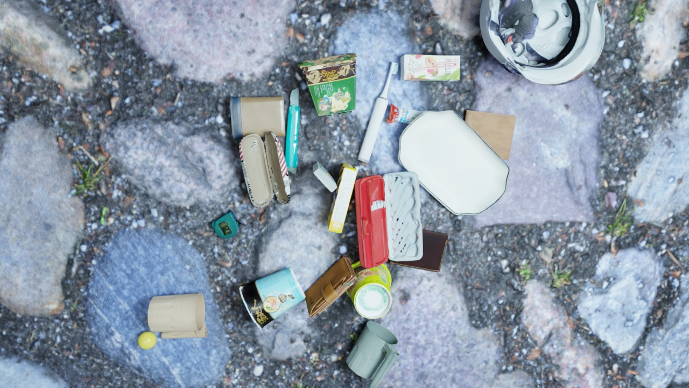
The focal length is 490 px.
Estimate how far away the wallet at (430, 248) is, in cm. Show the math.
Endpoints: (389, 260), (440, 270)
Real size ≈ 11.7 cm
Size in pixels = √((440 - 389)² + (270 - 260)²) = 52 px
Distance from the camera = focal length · real size / size in pixels = 490 · 11.7 / 52 = 110.2 cm
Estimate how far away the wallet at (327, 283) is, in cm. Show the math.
Endpoints: (308, 311), (351, 267)
Real size ≈ 13.7 cm
Size in pixels = √((351 - 308)² + (311 - 267)²) = 62 px
Distance from the camera = focal length · real size / size in pixels = 490 · 13.7 / 62 = 108.3 cm
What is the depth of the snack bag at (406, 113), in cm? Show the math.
Endpoints: (389, 105), (422, 113)
Real size ≈ 7.3 cm
Size in pixels = √((422 - 389)² + (113 - 105)²) = 34 px
Distance from the camera = focal length · real size / size in pixels = 490 · 7.3 / 34 = 105.2 cm
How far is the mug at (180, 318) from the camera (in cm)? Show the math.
Endpoints: (147, 315), (205, 315)
Real size ≈ 13.0 cm
Size in pixels = 205 - 147 = 58 px
Distance from the camera = focal length · real size / size in pixels = 490 · 13.0 / 58 = 109.8 cm
